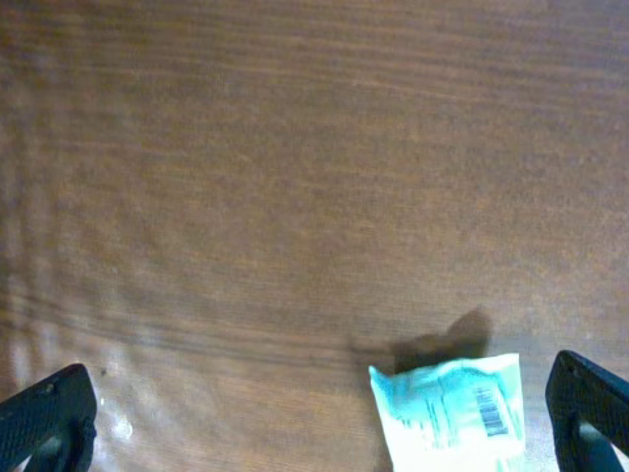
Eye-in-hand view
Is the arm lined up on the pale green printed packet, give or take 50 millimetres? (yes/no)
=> no
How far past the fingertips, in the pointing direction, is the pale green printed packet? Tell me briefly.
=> Something like 85 millimetres.
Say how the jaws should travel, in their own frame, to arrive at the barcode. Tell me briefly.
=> Shift 90 millimetres to the right, 99 millimetres down and 83 millimetres forward.
